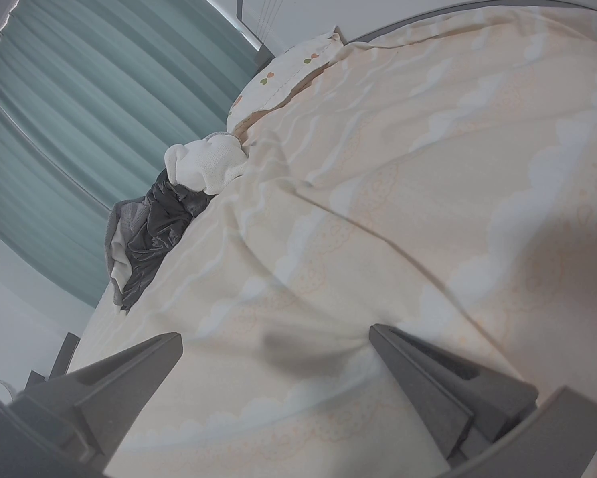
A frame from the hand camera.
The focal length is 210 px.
Quick one: depth of the surface at (95, 175) (millimeters)? Tell me briefly.

1157 millimetres.

Which one is closer to the lens, the surface at (94, 135) or the surface at (265, 139), in this image? Tell me briefly.

The closer one is the surface at (265, 139).

is the camera less than 500 millimetres away from the surface at (239, 82)
Reply YES or NO.

NO

What depth would a depth sensor at the camera report for the surface at (325, 170) (millimeters)? Tell me briefly.

Around 171 millimetres.

distance camera the surface at (222, 102)
Answer in millimeters. Tell me briefly.

Somewhere near 1220 millimetres.

Report the depth value at the surface at (197, 101). Answer in millimeters. Tell me briefly.

Estimated at 1161 millimetres.

Next, the distance between the surface at (95, 175) and the surface at (197, 101). Answer in millimeters. Tell me briefly.

Somewhere around 1052 millimetres.

